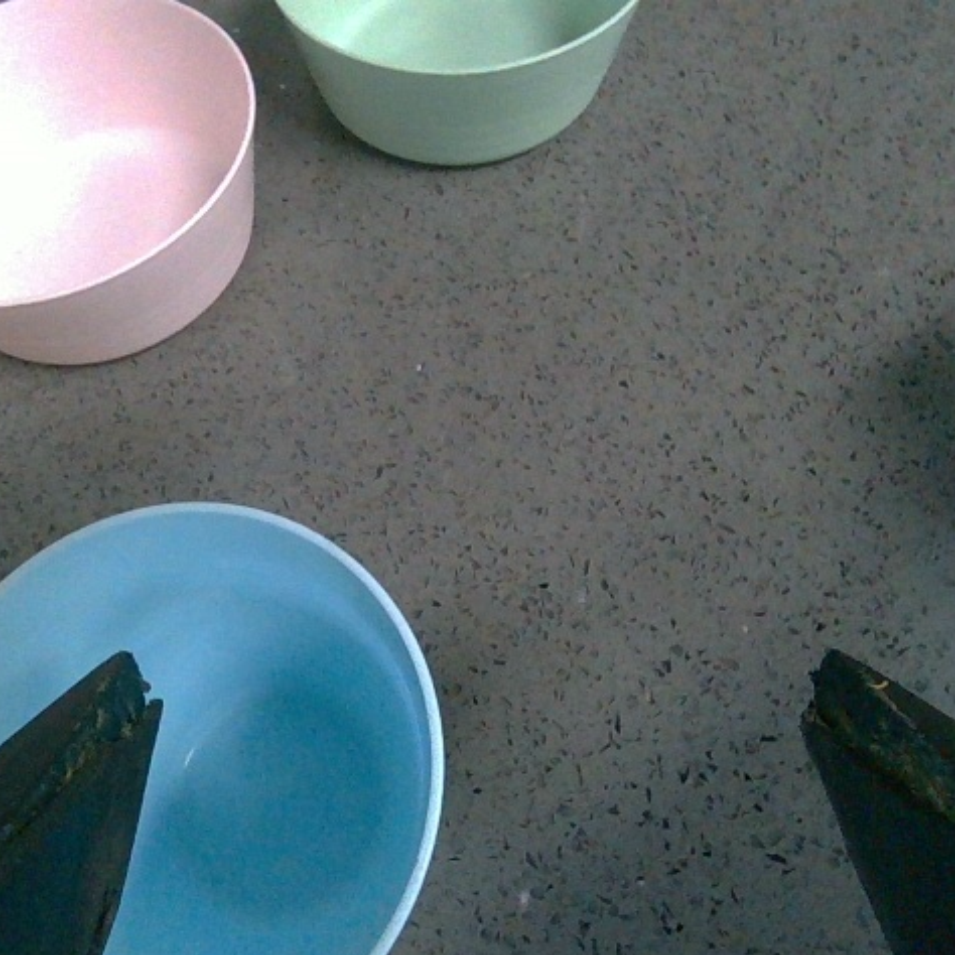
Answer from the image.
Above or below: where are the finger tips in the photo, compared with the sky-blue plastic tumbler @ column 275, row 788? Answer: In the photo, the finger tips are above the sky-blue plastic tumbler @ column 275, row 788.
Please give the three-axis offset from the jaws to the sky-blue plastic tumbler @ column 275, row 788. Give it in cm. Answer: The move is 3.6 cm left, 8.3 cm down and 5.0 cm forward.
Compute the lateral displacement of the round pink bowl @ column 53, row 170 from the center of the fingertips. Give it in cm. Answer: I'd say 12.2 cm left.
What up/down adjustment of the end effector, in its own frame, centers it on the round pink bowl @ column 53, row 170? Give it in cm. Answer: For the arm to point straight at the round pink bowl @ column 53, row 170, its up/down shift in the end effector's frame is 3.0 cm up.
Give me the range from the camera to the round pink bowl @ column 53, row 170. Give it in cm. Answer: Roughly 26.8 cm from the viewpoint.
